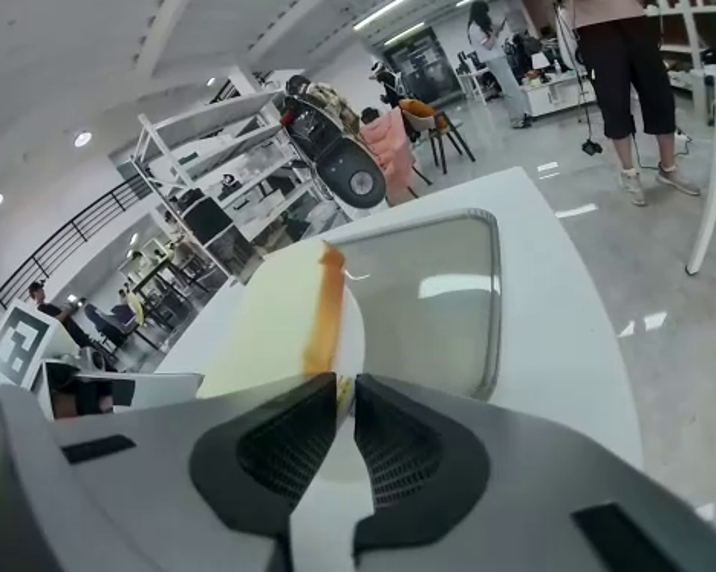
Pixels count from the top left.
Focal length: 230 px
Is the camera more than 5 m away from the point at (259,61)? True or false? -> false
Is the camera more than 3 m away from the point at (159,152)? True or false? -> false
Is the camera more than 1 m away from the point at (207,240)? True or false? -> false
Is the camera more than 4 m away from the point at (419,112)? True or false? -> false
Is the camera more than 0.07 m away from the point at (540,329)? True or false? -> true
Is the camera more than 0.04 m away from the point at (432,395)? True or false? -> true
